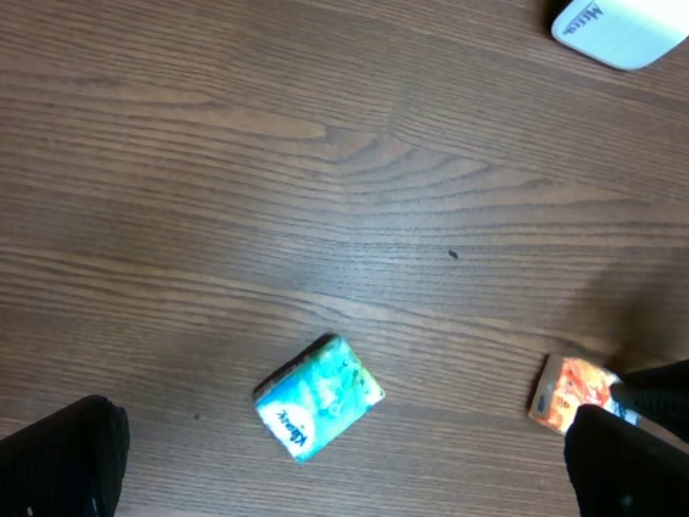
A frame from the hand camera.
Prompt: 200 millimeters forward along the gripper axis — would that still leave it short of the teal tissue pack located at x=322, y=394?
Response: No.

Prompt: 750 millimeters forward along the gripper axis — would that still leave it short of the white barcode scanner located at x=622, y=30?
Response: No.

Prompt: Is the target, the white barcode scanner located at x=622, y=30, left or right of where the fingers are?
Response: Right.

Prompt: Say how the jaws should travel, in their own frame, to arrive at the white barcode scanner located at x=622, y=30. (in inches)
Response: 8.2 inches to the right / 2.9 inches up / 12.3 inches forward.

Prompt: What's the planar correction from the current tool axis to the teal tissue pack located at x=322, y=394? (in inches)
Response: 0.5 inches to the left / 5.7 inches down.

